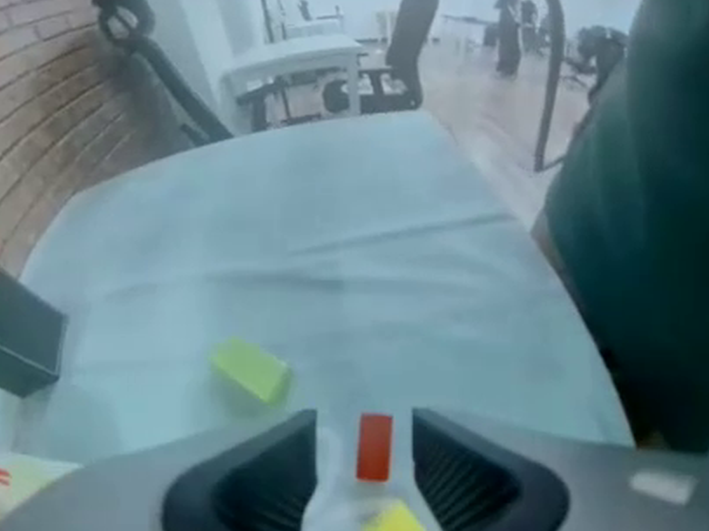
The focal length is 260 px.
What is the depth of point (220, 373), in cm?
19.7
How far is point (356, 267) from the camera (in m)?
0.246
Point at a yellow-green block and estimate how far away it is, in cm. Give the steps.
Position in the image: (248, 371)
Edges: (241, 388), (264, 350)
Apparent span = √((264 − 241)² + (388 − 350)²) = 44 px
True span ≈ 3.3 cm
Distance from the camera = focal length × true span ÷ apparent span = 260 × 3.3 ÷ 44 = 19.5 cm
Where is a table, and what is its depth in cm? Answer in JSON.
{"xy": [307, 244], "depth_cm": 26.7}
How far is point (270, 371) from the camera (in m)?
0.182
